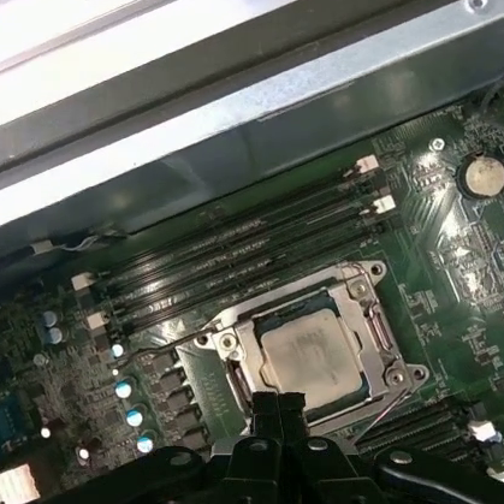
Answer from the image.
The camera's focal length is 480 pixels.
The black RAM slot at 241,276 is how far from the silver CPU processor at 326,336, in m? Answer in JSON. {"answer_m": 0.051}
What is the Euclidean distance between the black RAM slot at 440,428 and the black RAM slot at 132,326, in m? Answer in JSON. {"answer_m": 0.160}
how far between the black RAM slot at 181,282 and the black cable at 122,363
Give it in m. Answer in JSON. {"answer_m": 0.052}
